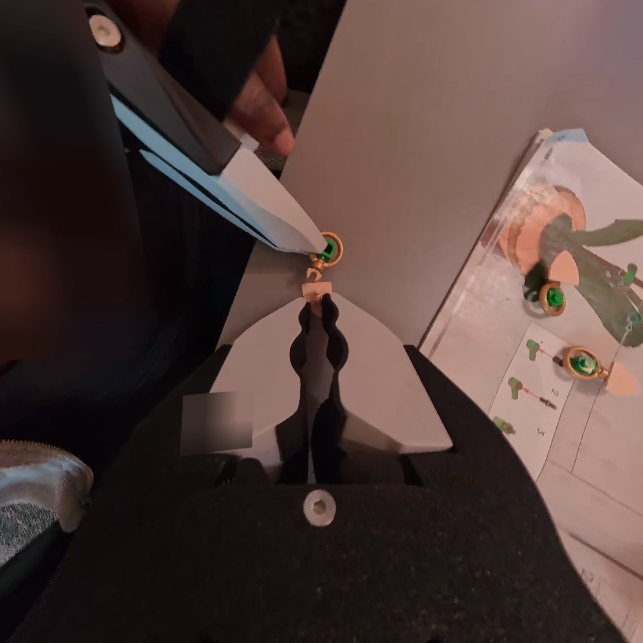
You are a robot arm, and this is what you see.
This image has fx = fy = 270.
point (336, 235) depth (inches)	6
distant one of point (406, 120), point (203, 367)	point (406, 120)
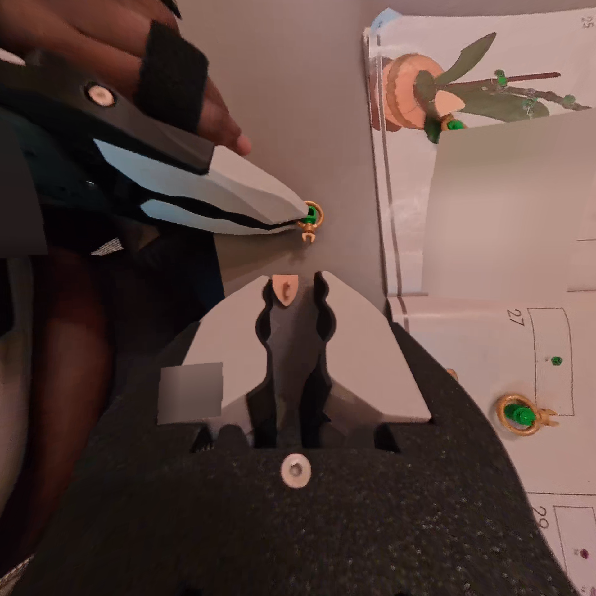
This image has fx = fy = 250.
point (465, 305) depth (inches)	5
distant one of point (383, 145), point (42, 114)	point (383, 145)
